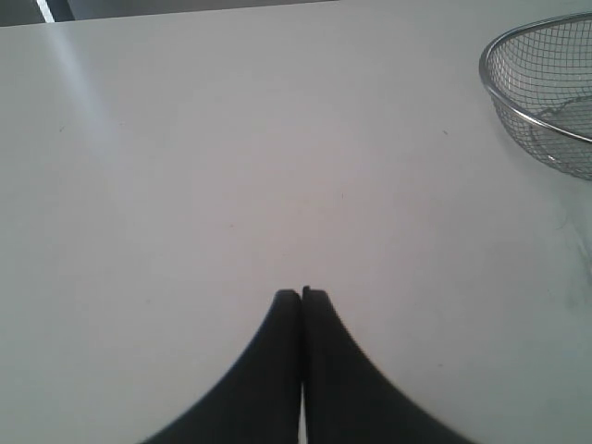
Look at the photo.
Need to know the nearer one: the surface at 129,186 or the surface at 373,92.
the surface at 129,186
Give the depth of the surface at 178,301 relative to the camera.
approx. 27.8 centimetres
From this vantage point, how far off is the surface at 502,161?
approx. 36.2 centimetres
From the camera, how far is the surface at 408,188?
approx. 34.4 centimetres
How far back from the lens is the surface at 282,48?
approx. 54.9 centimetres
